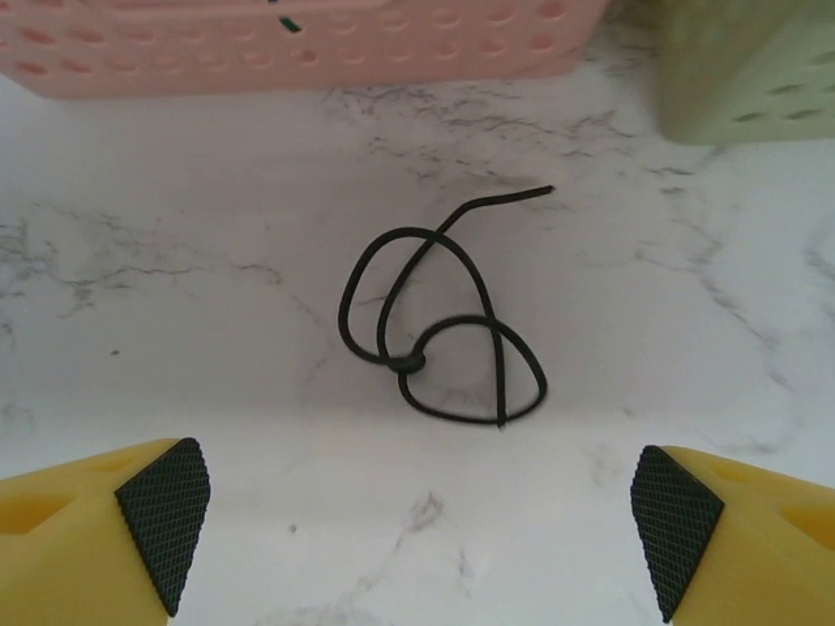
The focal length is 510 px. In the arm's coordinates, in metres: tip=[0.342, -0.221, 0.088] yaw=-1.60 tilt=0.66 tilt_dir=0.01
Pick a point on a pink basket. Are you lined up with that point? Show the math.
Pink basket: at (68, 48)
Spot straight below the gripper: (428, 437)
Error right in the picture ~ -0.106 m
Error up in the picture ~ 0.114 m
Picture right, in the arm's axes = (cos(yaw), sin(yaw)) = (cos(-1.60), sin(-1.60)) = (-0.029, -1.000)
Picture up, in the arm's axes = (-sin(yaw), cos(yaw)) = (1.000, -0.029)
Move = error right * picture right + error up * picture up = -0.106 * (-0.029, -1.000) + 0.114 * (1.000, -0.029) = (0.117, 0.103) m
Goal = tip + move = (0.342, -0.221) + (0.117, 0.103) = (0.459, -0.118) m
Length of the move = sqrt(0.117**2 + 0.103**2) = 0.156 m
Lined up (within 0.02 m)? 0.156 >= 0.02, so no
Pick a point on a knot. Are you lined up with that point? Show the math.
Knot: at (407, 365)
Spot straight below the gripper: (428, 437)
Error right in the picture ~ -0.007 m
Error up in the picture ~ 0.023 m
Picture right, in the arm's axes = (cos(yaw), sin(yaw)) = (cos(-1.60), sin(-1.60)) = (-0.029, -1.000)
Picture up, in the arm's axes = (-sin(yaw), cos(yaw)) = (1.000, -0.029)
Move = error right * picture right + error up * picture up = -0.007 * (-0.029, -1.000) + 0.023 * (1.000, -0.029) = (0.023, 0.006) m
Goal = tip + move = (0.342, -0.221) + (0.023, 0.006) = (0.365, -0.215) m
Length of the move = sqrt(0.023**2 + 0.006**2) = 0.024 m
Lined up (within 0.02 m)? 0.024 >= 0.02, so no
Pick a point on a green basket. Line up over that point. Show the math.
Green basket: at (746, 64)
Spot straight below the gripper: (428, 437)
Error right in the picture ~ 0.076 m
Error up in the picture ~ 0.092 m
Picture right, in the arm's axes = (cos(yaw), sin(yaw)) = (cos(-1.60), sin(-1.60)) = (-0.029, -1.000)
Picture up, in the arm's axes = (-sin(yaw), cos(yaw)) = (1.000, -0.029)
Move = error right * picture right + error up * picture up = 0.076 * (-0.029, -1.000) + 0.092 * (1.000, -0.029) = (0.090, -0.079) m
Goal = tip + move = (0.342, -0.221) + (0.090, -0.079) = (0.432, -0.300) m
Length of the move = sqrt(0.090**2 + (-0.079)**2) = 0.120 m
Lined up to begin with (within 0.02 m)? 0.120 >= 0.02, so no
